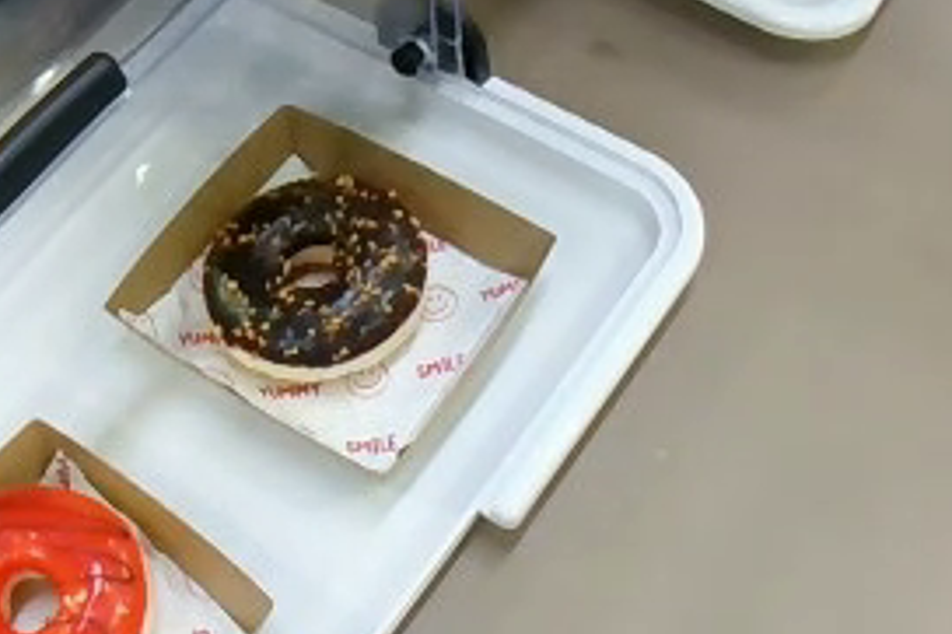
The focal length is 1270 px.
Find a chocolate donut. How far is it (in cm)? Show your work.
Position in the image: (313, 278)
Endpoints: (210, 313), (426, 241)
Size in pixels = √((426 − 210)² + (313 − 241)²) = 228 px
Actual size ≈ 9.3 cm
Depth = focal length × actual size / size in pixels = 1270 × 9.3 / 228 = 51.8 cm
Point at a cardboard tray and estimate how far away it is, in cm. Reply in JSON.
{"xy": [22, 457], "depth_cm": 48.5}
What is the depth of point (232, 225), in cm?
53.3
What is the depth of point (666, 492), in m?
0.50
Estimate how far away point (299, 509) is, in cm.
49.5
